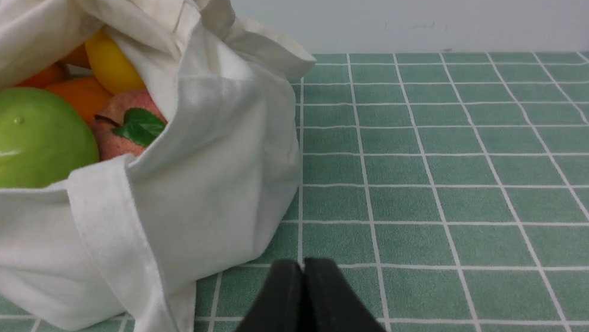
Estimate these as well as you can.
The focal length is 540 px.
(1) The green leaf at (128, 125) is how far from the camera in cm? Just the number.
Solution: 33.6
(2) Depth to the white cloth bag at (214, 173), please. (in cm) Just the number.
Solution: 27.1
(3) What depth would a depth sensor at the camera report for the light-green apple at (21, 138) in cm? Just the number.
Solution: 28.4
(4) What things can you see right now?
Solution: I see a white cloth bag, a green round fruit, other orange, yellow and reddish fruit, a green leaf, a green gridded surface and my dark gripper tips.
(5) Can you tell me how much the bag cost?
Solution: I can't tell its price from the photo.
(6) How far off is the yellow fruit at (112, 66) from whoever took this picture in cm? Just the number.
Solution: 36.8
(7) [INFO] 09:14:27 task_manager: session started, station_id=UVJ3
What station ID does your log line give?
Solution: The station ID is UVJ3.
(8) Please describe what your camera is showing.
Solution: A white cloth bag holding colourful fruit sits on the left of a green surface with a white grid pattern, and the dark tips of my gripper show at the bottom edge.
